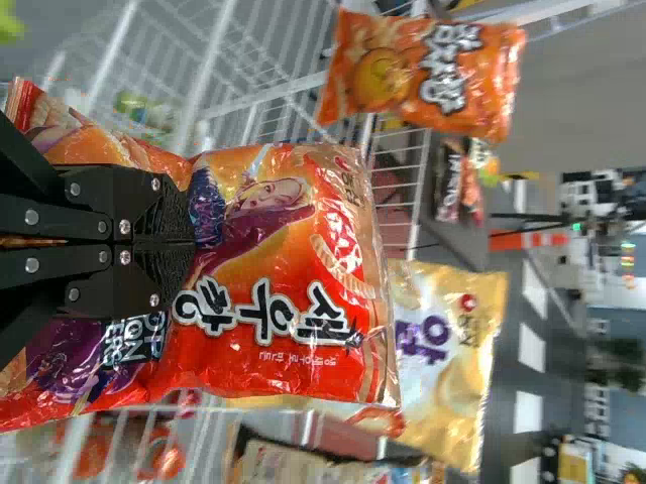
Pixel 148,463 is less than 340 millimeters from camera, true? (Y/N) N
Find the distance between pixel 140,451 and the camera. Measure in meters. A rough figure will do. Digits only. 0.45
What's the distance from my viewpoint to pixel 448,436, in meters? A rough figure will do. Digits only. 0.35
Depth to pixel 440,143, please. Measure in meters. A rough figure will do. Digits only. 1.17
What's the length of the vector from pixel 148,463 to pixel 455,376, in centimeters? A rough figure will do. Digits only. 36
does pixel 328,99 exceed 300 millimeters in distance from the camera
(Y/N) Y
